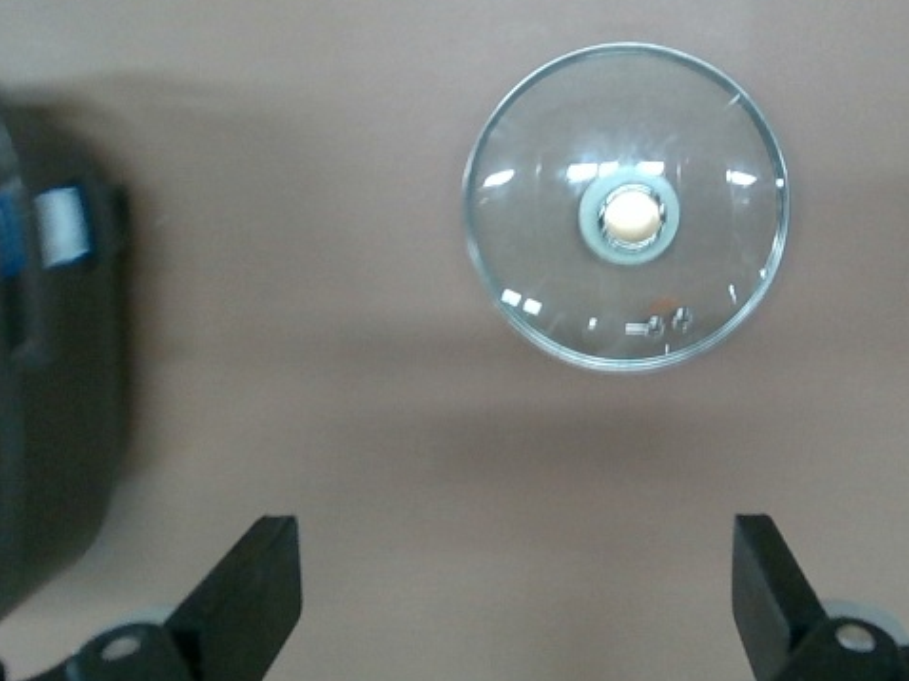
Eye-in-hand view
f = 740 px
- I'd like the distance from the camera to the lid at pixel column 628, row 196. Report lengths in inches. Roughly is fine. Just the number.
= 20
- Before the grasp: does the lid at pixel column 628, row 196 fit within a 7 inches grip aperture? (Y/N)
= N
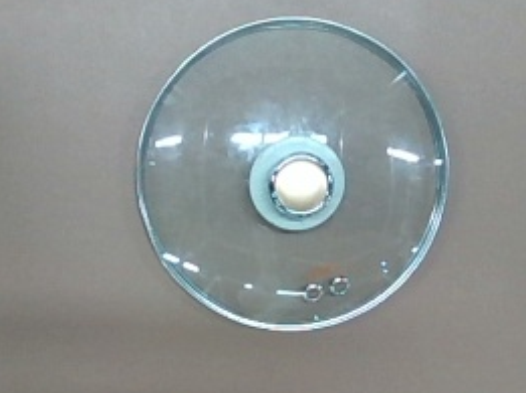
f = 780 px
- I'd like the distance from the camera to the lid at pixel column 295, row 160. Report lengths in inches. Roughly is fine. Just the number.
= 23
